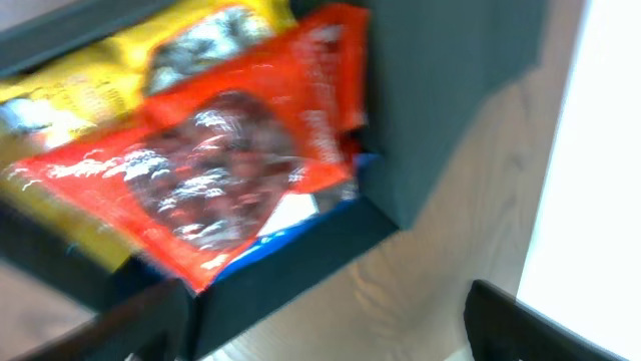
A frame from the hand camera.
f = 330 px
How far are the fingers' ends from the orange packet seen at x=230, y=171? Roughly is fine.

8 centimetres

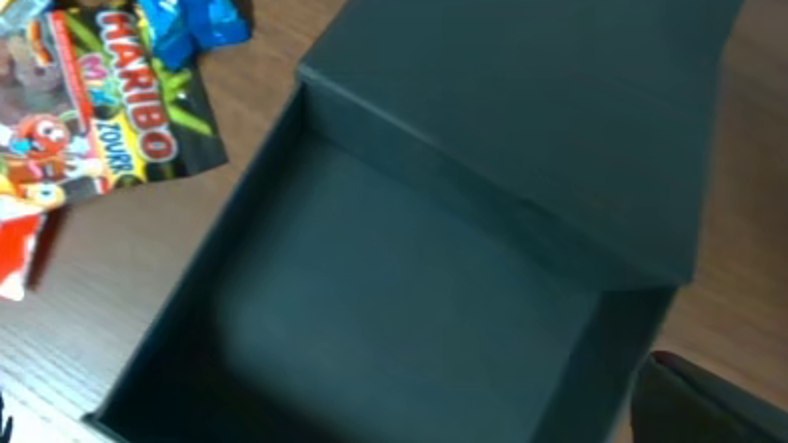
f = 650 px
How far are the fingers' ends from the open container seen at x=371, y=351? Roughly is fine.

27 centimetres

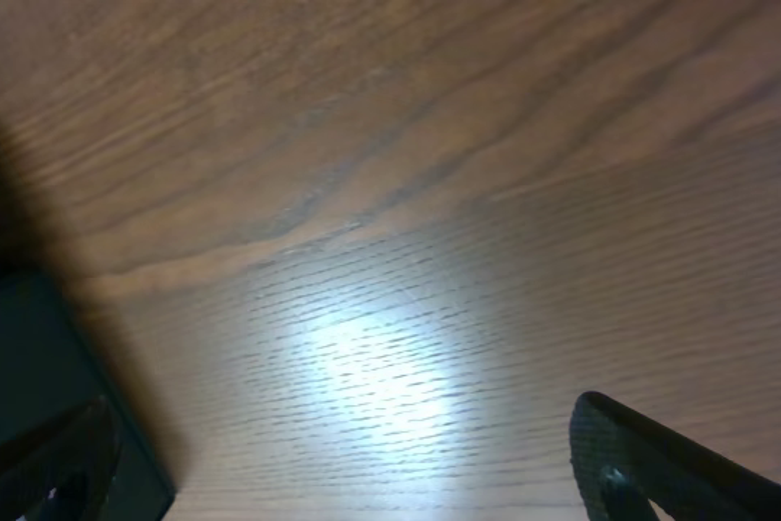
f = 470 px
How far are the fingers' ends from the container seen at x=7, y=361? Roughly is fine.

23 centimetres

